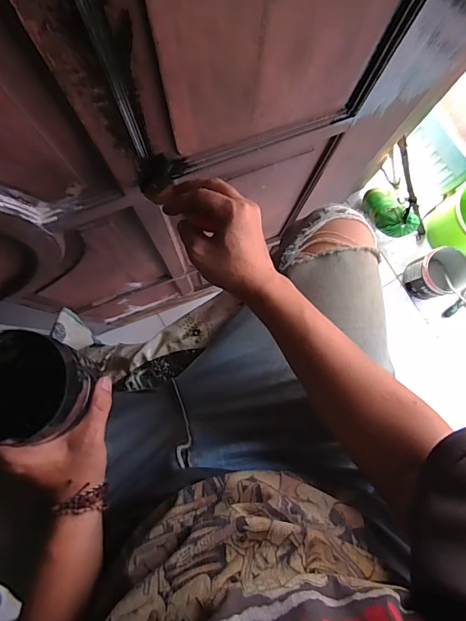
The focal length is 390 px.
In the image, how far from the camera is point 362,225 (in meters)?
0.497

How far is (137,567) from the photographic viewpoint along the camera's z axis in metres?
0.288

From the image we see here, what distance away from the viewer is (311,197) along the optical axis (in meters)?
0.742

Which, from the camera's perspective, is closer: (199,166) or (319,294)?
(319,294)

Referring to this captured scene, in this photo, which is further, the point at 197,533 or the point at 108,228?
the point at 108,228

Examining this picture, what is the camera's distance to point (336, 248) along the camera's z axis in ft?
1.493

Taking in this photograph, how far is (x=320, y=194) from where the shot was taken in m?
0.754

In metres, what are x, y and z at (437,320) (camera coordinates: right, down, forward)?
(0.833, 0.039, 1.557)

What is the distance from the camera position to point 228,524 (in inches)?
10.76

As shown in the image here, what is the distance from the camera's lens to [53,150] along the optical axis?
363 millimetres

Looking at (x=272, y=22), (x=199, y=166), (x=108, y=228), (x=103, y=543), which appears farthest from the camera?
(x=108, y=228)

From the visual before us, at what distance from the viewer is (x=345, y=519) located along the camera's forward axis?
306 mm

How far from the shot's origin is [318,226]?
490mm

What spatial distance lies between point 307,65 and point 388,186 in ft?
4.422

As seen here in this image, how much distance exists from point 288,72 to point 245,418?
344mm

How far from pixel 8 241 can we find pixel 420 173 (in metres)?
1.630

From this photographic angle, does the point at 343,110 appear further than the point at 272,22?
Yes

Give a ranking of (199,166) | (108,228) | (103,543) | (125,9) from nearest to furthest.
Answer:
(125,9) → (103,543) → (199,166) → (108,228)

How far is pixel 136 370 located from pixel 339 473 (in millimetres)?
280

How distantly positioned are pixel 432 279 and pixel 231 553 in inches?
56.61

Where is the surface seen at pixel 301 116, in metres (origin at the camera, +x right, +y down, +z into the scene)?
(0.084, -0.235, 0.473)

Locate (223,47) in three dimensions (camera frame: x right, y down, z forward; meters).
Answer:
(-0.007, -0.209, 0.313)

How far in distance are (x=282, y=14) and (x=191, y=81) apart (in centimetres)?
8.9
